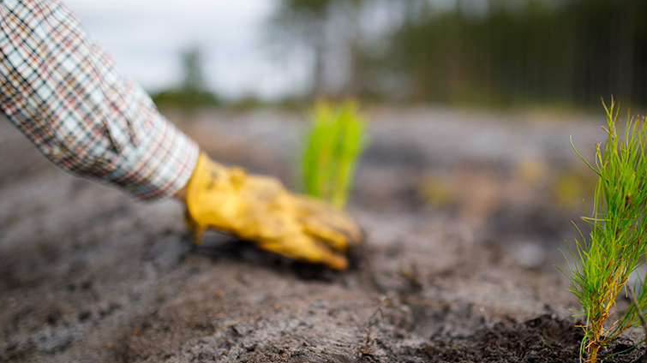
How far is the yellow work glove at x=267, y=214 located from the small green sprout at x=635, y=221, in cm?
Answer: 36.4 centimeters
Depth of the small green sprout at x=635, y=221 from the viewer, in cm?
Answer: 36.1 centimeters
